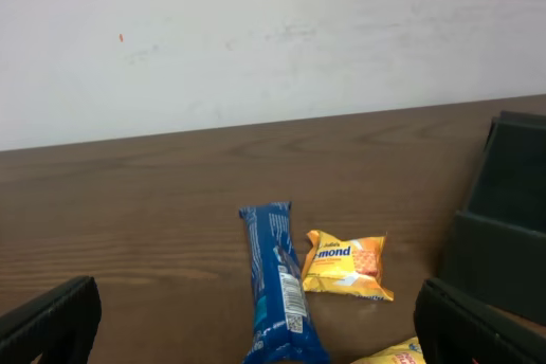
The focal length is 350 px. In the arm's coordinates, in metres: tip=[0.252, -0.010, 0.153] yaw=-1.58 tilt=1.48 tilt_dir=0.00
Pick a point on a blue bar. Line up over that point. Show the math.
Blue bar: at (273, 279)
Going straight down, the gripper lands: below the picture
Gap right in the picture ≈ 0.004 m
Gap up in the picture ≈ 0.116 m
Picture right, in the arm's axes = (cos(yaw), sin(yaw)) = (cos(-1.58), sin(-1.58)) = (-0.009, -1.000)
Picture up, in the arm's axes = (-sin(yaw), cos(yaw)) = (1.000, -0.009)
Move = gap right · picture right + gap up · picture up = 0.004 · (-0.009, -1.000) + 0.116 · (1.000, -0.009) = (0.116, -0.005) m
Target = tip + move = (0.252, -0.010) + (0.116, -0.005) = (0.368, -0.015) m
Distance to move = √(0.116² + (-0.005)²) = 0.116 m
Lined up before the move (within 0.02 m)? 0.116 ≥ 0.02, so no
